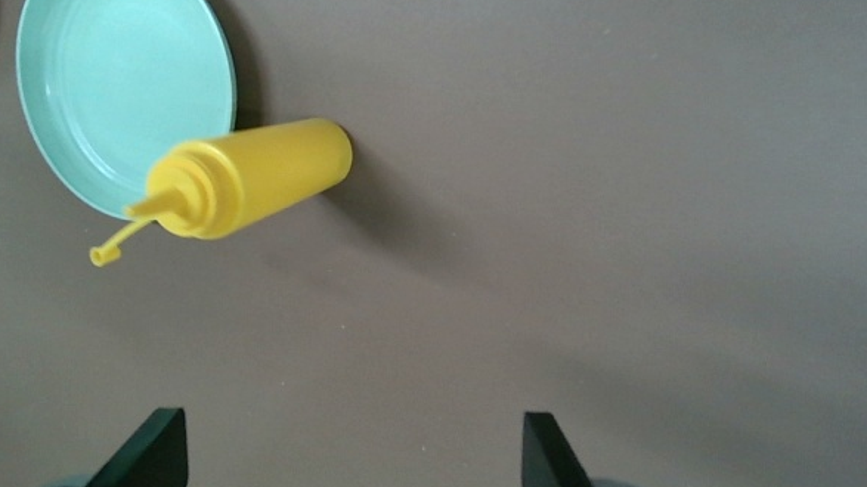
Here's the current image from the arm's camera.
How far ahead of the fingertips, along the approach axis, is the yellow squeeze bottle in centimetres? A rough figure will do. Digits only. 9
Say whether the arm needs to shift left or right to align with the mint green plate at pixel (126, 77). left
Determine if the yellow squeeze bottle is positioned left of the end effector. yes
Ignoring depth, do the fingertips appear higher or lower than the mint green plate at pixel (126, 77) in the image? lower
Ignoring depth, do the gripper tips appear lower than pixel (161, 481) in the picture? no
